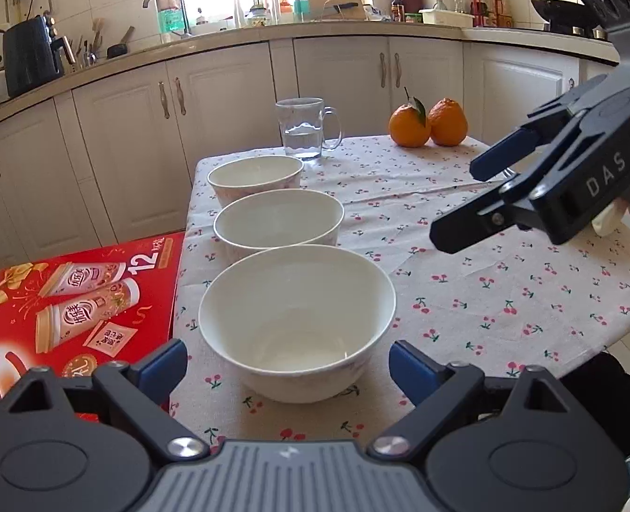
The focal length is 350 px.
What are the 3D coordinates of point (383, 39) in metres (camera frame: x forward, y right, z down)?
(1.160, 0.280, -0.839)

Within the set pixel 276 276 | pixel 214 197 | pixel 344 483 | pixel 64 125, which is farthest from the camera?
pixel 64 125

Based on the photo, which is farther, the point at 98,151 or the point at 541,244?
the point at 98,151

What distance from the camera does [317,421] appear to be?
0.18 metres

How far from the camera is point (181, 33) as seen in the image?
4.139 feet

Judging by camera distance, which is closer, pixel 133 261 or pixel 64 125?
pixel 133 261

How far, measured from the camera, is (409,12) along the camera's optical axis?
1442 mm

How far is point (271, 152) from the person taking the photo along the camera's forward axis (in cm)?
62.2

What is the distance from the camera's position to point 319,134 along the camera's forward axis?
552 millimetres

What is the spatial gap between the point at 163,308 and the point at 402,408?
0.24 metres

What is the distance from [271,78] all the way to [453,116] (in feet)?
2.62

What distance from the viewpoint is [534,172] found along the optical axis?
0.385ft

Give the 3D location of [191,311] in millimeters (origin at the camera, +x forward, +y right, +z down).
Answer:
(269, -100, 45)

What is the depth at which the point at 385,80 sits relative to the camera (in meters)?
1.26

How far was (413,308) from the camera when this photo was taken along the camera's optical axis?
26.1 cm

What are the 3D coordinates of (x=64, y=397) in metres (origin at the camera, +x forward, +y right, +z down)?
(0.066, -0.062, 0.036)

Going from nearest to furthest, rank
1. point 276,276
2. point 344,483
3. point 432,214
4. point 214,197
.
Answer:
point 344,483 < point 276,276 < point 432,214 < point 214,197

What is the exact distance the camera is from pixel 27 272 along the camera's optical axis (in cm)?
38.0

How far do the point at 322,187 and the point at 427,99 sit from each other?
1148 millimetres

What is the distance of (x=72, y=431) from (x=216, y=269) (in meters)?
0.27

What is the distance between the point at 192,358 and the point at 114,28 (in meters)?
1.74

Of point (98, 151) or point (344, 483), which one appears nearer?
point (344, 483)

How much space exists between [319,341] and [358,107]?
1.25m
